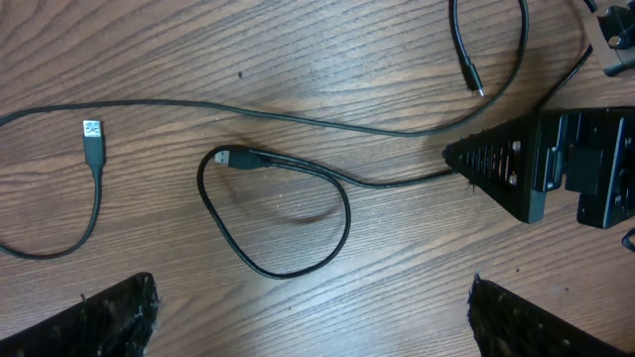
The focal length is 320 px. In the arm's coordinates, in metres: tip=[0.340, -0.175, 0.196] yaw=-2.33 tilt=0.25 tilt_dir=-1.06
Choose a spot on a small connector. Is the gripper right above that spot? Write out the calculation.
Small connector: at (239, 159)
Going straight down, the gripper lands at: (300, 167)
Offset right in the image ≈ -0.053 m
Offset up in the image ≈ 0.009 m
Image right, in the arm's axes = (cos(yaw), sin(yaw)) = (cos(-2.33), sin(-2.33)) = (-0.688, -0.725)
Image up, in the arm's axes = (-sin(yaw), cos(yaw)) = (0.725, -0.688)
Move = offset right × image right + offset up × image up = -0.053 × (-0.688, -0.725) + 0.009 × (0.725, -0.688) = (0.043, 0.032) m
Target = tip + move = (0.340, -0.175) + (0.043, 0.032) = (0.383, -0.143) m
Distance to move = √(0.043² + 0.032²) = 0.054 m
Lined up (within 0.02 m)? 0.054 ≥ 0.02, so no
